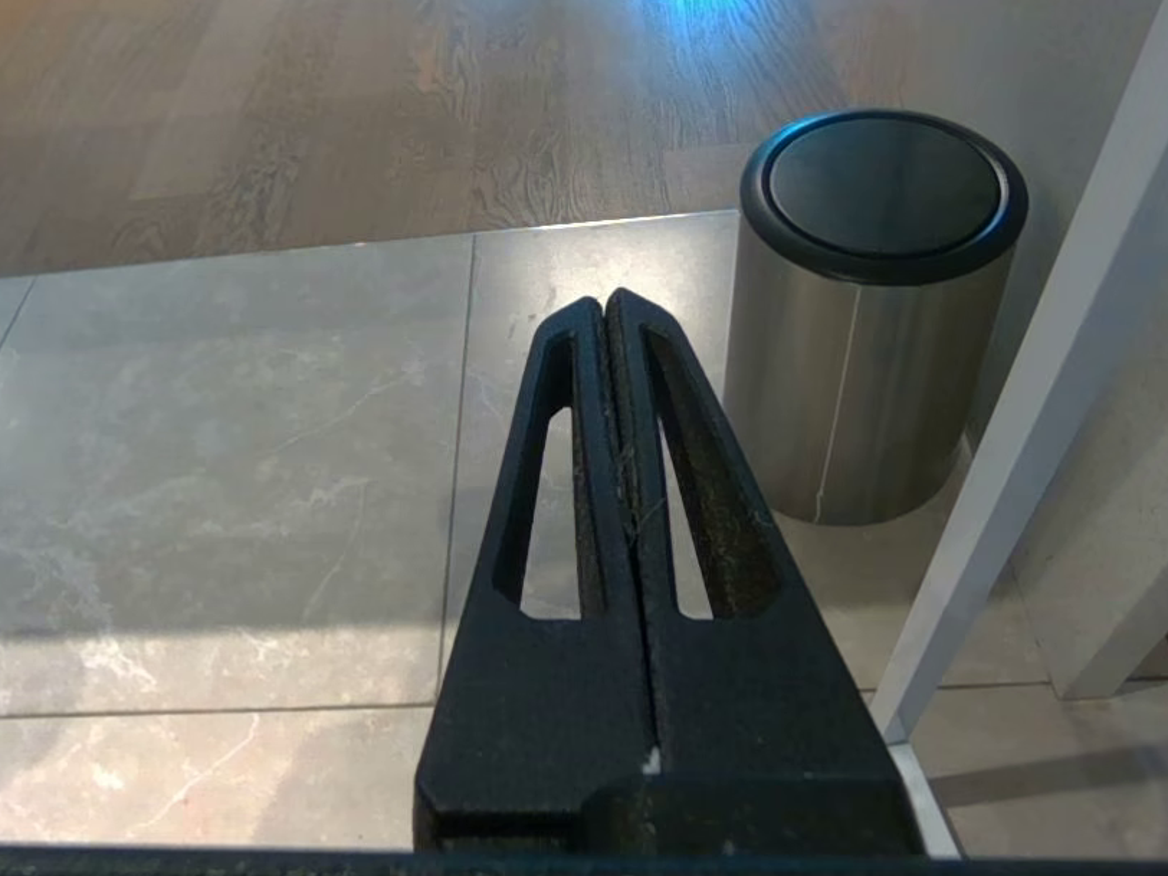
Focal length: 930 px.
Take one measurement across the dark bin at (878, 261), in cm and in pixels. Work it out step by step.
Actual size ≈ 35.1 cm
Edges: (857, 524), (891, 111)
Apparent size = √((891 − 857)² + (524 − 111)²) = 414 px
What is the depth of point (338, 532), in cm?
88.8
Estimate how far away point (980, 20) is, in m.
0.789
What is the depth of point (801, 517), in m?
0.835
